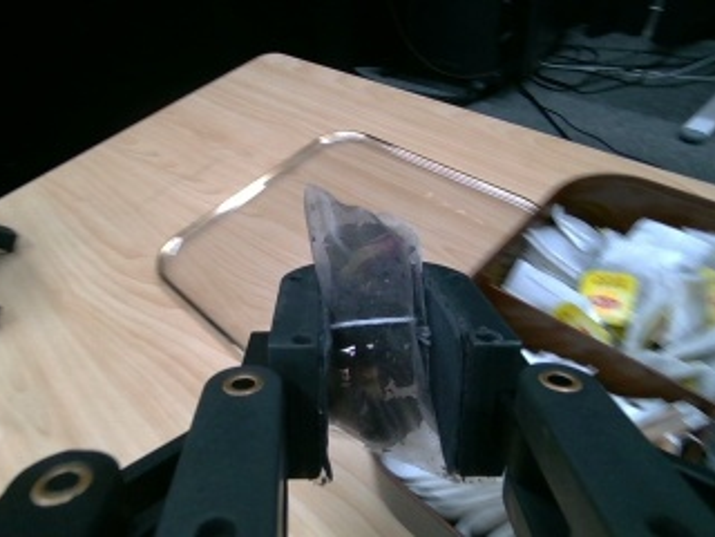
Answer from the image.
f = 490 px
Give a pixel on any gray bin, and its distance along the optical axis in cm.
No gray bin visible
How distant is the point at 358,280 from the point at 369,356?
1.4 centimeters
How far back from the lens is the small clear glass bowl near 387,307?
Not in frame
